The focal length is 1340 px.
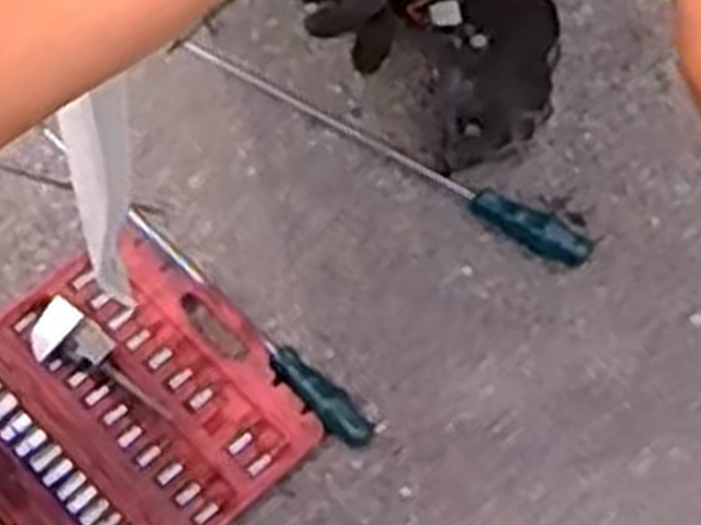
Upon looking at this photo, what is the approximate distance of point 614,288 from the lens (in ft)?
4.03

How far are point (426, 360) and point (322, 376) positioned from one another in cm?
9.7

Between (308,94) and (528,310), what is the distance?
288 mm

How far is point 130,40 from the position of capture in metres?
0.35

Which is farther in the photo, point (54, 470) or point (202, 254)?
point (202, 254)

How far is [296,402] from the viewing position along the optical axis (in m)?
1.11

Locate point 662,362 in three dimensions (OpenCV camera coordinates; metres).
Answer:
(0.264, 0.086, 1.206)

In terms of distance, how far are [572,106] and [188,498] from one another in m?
0.54

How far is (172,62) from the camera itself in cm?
126.4

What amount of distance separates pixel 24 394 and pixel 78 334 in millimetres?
65

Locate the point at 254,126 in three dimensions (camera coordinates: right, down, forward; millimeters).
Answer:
(-89, -126, 1249)

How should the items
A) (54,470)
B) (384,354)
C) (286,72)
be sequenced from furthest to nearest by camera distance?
(286,72) → (384,354) → (54,470)

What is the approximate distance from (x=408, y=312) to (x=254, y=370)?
150 mm

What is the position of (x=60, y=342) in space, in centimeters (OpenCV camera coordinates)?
(-23.1, 6.4, 105.5)

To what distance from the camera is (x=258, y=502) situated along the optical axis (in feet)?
3.52

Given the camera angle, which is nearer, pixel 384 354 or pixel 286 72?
pixel 384 354

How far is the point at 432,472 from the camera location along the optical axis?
3.641ft

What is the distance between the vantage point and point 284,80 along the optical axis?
1.28 m

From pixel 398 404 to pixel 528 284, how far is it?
6.59 inches

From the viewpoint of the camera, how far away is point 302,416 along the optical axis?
109.8 centimetres

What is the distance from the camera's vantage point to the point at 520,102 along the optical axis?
1.27m

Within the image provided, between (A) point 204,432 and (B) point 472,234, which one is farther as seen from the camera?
(B) point 472,234

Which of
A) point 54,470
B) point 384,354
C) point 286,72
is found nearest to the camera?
point 54,470
